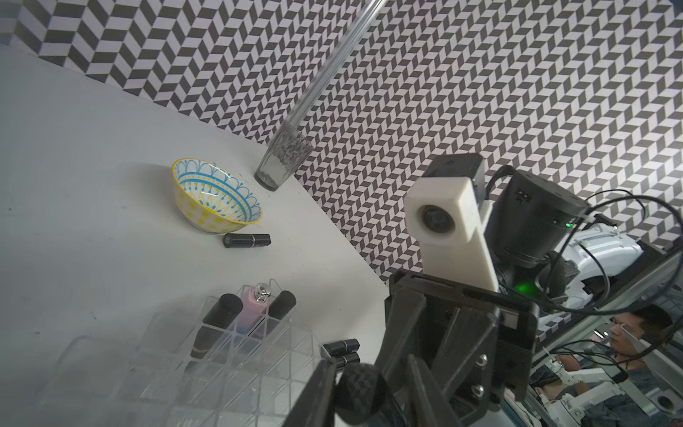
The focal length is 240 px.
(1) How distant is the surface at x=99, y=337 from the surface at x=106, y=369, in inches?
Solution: 1.0
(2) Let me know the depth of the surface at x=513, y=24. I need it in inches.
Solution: 24.2
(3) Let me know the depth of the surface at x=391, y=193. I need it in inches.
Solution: 29.5
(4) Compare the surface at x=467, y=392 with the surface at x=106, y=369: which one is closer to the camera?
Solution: surface at x=467, y=392
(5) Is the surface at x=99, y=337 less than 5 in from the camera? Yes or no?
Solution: No
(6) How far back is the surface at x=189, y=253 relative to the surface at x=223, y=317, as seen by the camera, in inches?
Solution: 3.8
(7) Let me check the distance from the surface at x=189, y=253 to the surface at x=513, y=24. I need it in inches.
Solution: 33.9
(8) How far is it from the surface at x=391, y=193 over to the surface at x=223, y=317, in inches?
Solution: 24.0
